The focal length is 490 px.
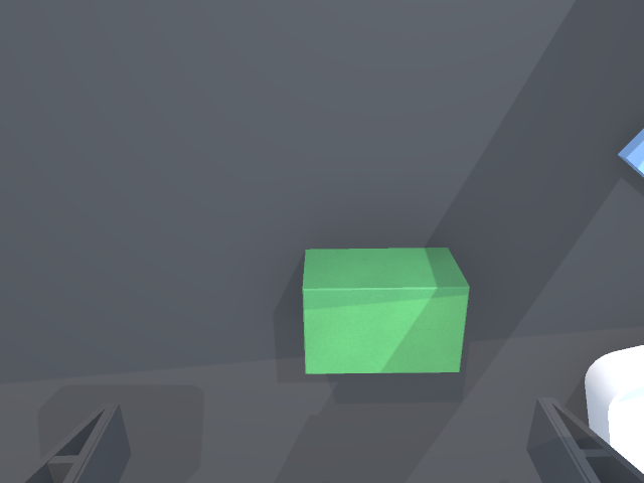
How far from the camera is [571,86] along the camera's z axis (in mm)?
188

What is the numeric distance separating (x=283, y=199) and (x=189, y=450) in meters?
0.153

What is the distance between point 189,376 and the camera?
0.245 m

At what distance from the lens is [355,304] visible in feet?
0.607

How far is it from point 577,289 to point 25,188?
0.808ft

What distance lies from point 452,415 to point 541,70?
0.559 ft

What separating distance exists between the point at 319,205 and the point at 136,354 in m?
0.119

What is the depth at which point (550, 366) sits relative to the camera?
24.1 cm

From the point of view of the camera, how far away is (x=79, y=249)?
21.6cm

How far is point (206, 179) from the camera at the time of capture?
0.204 meters

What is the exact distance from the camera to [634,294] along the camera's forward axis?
0.738ft

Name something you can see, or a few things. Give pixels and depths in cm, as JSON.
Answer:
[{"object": "block", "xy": [383, 311], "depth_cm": 18.6}]

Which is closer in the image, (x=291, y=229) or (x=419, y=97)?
(x=419, y=97)

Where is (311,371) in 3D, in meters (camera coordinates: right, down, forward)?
(-0.004, 0.053, 0.198)

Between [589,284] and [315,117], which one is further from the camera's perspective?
[589,284]

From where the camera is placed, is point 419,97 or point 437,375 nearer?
point 419,97

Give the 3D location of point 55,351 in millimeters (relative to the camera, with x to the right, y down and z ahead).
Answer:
(-130, 54, 239)

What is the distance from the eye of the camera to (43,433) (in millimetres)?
260
